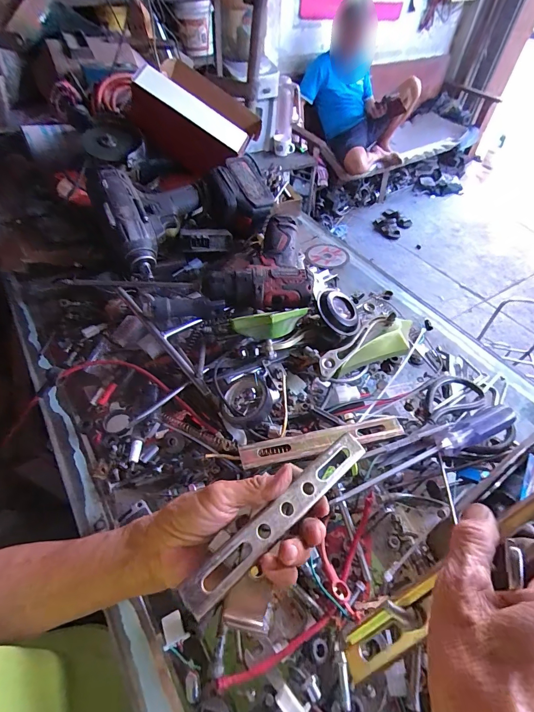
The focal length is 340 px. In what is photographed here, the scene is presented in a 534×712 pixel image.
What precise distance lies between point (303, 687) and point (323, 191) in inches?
103.82

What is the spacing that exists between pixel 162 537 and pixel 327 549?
0.16 meters

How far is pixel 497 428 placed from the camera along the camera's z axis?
0.36 metres

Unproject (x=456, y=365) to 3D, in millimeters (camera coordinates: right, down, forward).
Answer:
(258, 14, 469)

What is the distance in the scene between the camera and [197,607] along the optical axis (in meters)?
0.22

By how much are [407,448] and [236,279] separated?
28.3 centimetres

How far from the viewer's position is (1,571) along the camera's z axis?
284 millimetres

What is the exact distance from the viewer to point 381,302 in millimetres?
534

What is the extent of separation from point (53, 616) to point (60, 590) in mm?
22

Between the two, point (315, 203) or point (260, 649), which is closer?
point (260, 649)

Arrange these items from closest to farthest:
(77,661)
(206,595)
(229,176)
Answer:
(206,595)
(77,661)
(229,176)

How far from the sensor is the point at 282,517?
0.851 feet

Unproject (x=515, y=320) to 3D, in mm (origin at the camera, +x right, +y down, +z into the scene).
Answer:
(1430, -206, 1981)

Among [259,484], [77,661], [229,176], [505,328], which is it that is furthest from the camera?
[505,328]

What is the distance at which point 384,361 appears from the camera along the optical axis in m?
0.46

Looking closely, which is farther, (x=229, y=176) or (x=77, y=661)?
(x=229, y=176)

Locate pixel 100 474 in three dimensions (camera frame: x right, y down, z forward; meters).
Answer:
(-0.172, 0.122, 0.356)

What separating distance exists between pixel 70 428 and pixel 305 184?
2327 millimetres

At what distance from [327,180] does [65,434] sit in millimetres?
2544

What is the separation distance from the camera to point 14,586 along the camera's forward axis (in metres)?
0.28

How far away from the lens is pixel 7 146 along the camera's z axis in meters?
0.94

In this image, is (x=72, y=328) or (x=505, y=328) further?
(x=505, y=328)

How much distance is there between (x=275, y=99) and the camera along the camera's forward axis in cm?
236.9
